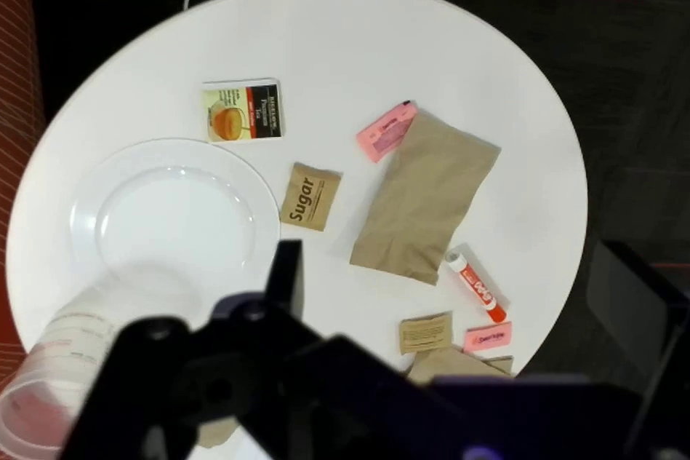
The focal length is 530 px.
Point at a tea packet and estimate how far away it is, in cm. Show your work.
Pixel: (245, 111)
Edge pixels: (207, 113), (278, 107)
Span in the image = √((278 - 207)² + (113 - 107)²) = 71 px
Actual span ≈ 6.1 cm
Distance from the camera = focal length · actual span / span in the image = 530 · 6.1 / 71 = 45.5 cm
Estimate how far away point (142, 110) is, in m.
0.450
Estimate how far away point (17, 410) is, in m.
0.442
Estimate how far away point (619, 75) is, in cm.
140.9
